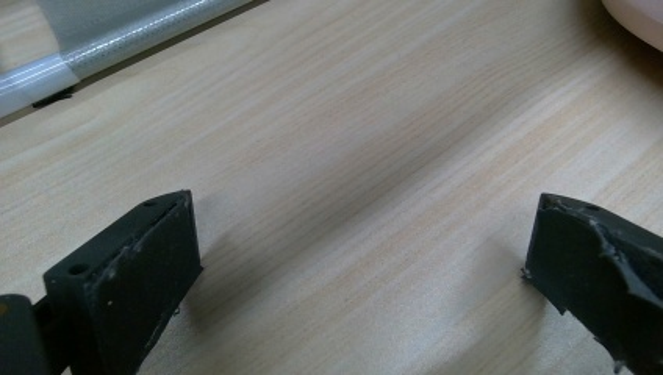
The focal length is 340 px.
Depth reading at point (407, 69)?
=> about 137 millimeters
How far away from the viewer does point (551, 113) sit?
=> about 128 millimeters
Verify: point (254, 36) has smaller depth from the camera than point (477, 133). True or false?
=> false
Say whether point (193, 260) is located less than 45 millimeters from the camera that shot this. True or false?
=> false
Would point (216, 121) be farther from the viewpoint than point (177, 236)? True or false?
=> true
